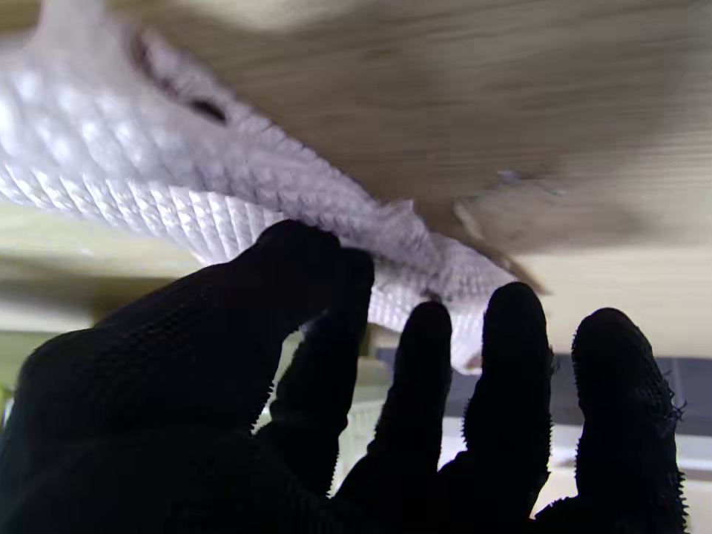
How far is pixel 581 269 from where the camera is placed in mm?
168

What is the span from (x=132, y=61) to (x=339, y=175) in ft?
0.157

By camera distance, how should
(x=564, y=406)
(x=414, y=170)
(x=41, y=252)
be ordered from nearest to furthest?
1. (x=414, y=170)
2. (x=41, y=252)
3. (x=564, y=406)

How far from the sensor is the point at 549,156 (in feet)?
0.294

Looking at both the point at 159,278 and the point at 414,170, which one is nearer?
the point at 414,170

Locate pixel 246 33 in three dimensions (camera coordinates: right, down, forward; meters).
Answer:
(-0.017, -0.036, 0.064)

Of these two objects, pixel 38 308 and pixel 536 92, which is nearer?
pixel 536 92

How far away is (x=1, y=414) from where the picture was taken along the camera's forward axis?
0.214 m

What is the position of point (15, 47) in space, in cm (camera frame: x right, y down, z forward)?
(-5.8, -3.8, 7.1)

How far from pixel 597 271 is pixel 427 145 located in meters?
0.122

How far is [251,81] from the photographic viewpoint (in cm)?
7.4

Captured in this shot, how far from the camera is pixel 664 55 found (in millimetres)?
61

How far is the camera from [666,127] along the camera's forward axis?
76mm

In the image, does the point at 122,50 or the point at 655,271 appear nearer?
the point at 122,50

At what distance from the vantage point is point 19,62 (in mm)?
73

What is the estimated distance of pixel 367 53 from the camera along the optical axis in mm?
66

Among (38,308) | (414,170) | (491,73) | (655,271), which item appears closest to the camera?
(491,73)

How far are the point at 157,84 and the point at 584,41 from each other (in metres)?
0.072

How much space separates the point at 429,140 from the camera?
87 mm

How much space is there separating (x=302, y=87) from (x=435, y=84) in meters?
0.024

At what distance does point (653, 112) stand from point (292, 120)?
0.068 metres

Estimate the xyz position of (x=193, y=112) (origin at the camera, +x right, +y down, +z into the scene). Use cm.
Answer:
(-3.2, -3.0, 8.1)

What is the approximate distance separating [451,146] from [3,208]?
0.152 m
